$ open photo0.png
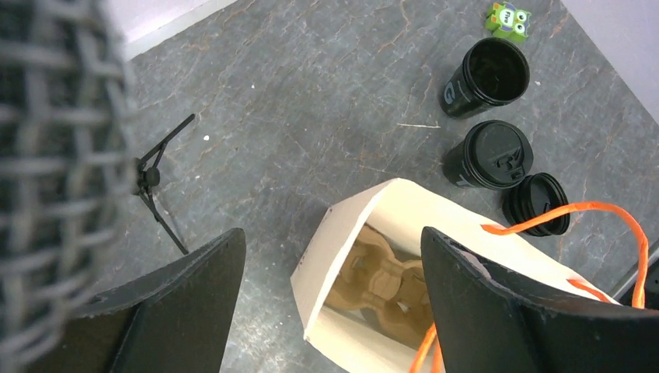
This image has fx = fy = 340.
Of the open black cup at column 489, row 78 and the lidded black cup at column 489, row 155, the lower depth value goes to the lidded black cup.
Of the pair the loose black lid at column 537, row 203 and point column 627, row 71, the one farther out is point column 627, row 71.
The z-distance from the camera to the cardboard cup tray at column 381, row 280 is sixteen inches.
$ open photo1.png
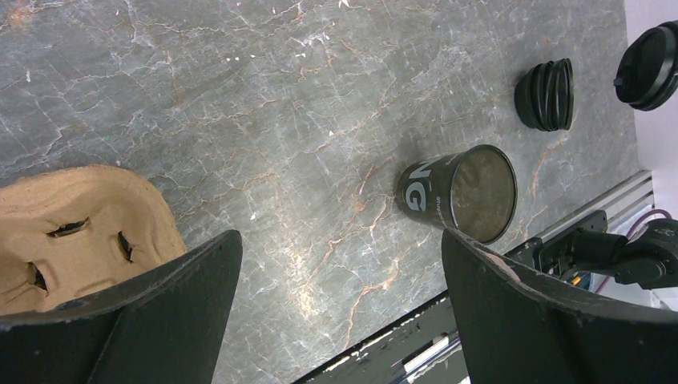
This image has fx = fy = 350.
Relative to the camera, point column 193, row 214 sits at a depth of eleven inches.
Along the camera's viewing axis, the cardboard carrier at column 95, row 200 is eight inches out.
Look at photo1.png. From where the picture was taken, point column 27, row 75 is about nine inches away.
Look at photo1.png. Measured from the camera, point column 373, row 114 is fourteen inches away.
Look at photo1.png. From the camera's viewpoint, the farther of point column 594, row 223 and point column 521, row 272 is point column 594, row 223.
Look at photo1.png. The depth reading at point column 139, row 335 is three inches.
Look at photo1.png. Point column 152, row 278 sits four inches from the camera.
